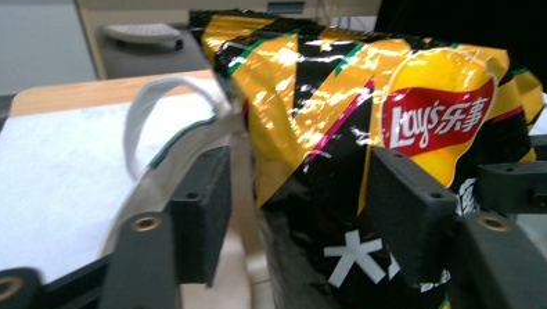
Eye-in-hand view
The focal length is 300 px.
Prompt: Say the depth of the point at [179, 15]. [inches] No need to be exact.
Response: 52 in.

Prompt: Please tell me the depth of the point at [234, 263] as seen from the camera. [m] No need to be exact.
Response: 0.21 m.

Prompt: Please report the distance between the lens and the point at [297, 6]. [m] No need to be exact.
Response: 1.50 m.

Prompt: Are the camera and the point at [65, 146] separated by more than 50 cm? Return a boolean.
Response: False

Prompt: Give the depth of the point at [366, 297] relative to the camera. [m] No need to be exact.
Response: 0.10 m.

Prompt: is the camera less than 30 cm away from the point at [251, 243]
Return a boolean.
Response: True

